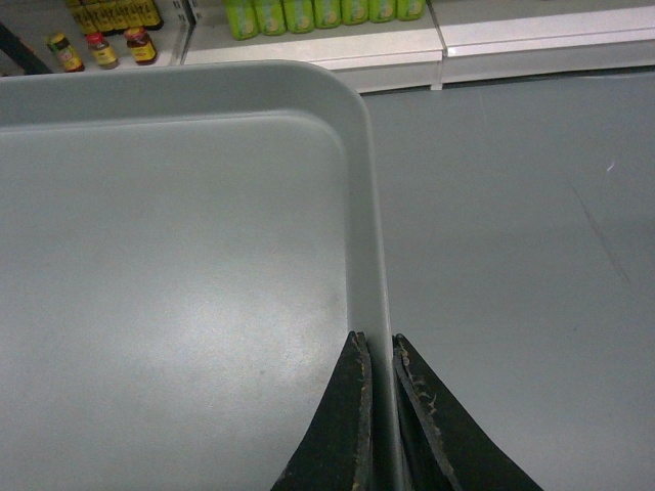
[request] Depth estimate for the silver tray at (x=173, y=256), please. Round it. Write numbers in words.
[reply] twelve centimetres
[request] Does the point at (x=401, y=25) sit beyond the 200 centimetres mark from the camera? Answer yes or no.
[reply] no
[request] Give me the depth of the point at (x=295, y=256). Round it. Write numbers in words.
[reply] twelve centimetres
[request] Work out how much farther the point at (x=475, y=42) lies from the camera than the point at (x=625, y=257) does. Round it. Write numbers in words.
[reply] twenty-eight centimetres
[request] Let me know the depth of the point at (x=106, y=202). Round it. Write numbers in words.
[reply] thirteen centimetres
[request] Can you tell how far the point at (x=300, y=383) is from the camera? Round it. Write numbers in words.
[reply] ten centimetres
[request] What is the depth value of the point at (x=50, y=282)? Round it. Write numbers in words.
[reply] twelve centimetres
